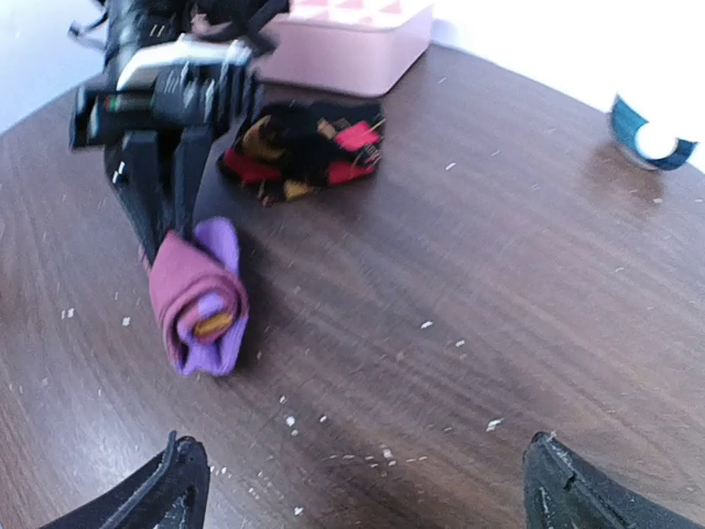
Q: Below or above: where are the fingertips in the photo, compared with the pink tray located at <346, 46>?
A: below
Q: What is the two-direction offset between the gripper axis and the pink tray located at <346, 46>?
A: left 14 mm, up 149 mm
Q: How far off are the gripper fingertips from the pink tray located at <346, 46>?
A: 351 mm
